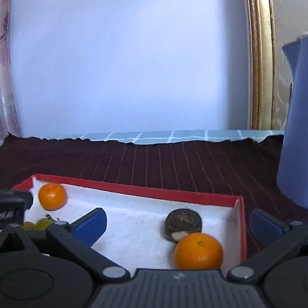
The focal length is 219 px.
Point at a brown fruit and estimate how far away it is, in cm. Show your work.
Position in the image: (183, 224)
Endpoints: (164, 231), (199, 215)
Apparent size = sqrt((199 - 164)^2 + (231 - 215)^2) = 38 px
Physical size ≈ 4.0 cm
Distance = focal length * physical size / apparent size = 219 * 4.0 / 38 = 23.1 cm
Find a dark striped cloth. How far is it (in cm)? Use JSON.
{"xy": [186, 164], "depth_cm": 39.6}
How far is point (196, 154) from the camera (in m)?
0.434
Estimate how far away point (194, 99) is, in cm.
77.9
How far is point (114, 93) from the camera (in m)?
0.833
